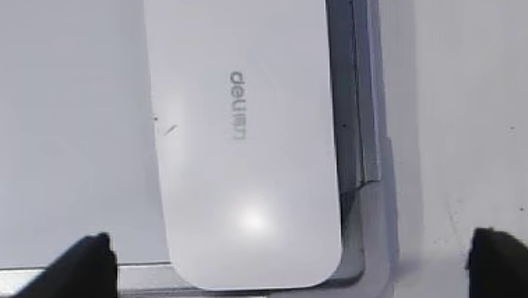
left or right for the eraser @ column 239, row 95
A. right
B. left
B

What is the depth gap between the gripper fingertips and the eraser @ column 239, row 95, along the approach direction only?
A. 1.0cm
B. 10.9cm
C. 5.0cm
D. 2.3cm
B

